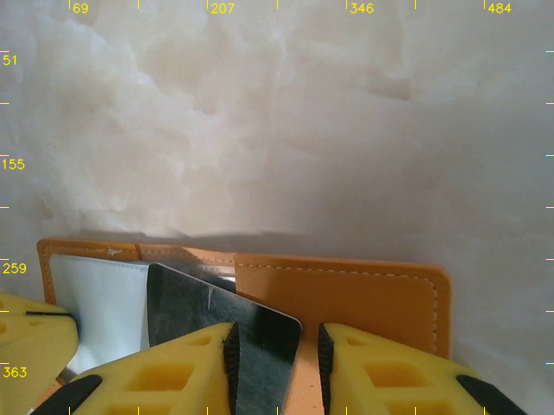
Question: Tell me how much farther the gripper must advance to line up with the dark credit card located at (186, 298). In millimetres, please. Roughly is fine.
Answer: 20 millimetres

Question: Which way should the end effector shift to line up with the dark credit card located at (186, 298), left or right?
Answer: Left

